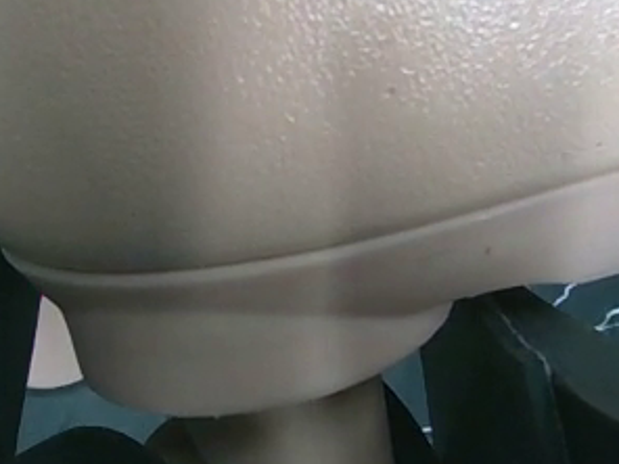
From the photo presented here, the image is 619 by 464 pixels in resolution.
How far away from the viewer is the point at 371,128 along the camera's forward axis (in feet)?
0.296

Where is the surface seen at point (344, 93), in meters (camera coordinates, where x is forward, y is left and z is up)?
(0.088, -0.003, 0.014)

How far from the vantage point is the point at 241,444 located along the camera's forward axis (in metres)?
0.124

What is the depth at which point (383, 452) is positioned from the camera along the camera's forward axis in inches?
5.12

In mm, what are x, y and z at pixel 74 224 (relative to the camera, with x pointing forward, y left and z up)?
(96, 25, 1)

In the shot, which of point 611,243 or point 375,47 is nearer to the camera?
point 375,47

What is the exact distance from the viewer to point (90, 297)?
0.105 meters

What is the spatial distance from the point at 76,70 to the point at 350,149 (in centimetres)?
2.8

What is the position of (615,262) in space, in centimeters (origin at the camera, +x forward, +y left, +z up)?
(10.8, -3.6, -0.3)

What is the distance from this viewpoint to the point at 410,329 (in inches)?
4.49

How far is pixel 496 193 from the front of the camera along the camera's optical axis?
0.319ft

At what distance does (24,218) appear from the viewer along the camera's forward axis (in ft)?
0.318

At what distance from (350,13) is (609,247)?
44 mm

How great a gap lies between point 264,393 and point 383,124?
39mm

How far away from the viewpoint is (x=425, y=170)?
0.308ft

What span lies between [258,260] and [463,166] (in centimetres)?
2.4

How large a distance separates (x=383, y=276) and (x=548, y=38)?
0.032 metres

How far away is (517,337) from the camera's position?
9.7 centimetres

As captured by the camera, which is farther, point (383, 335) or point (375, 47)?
point (383, 335)
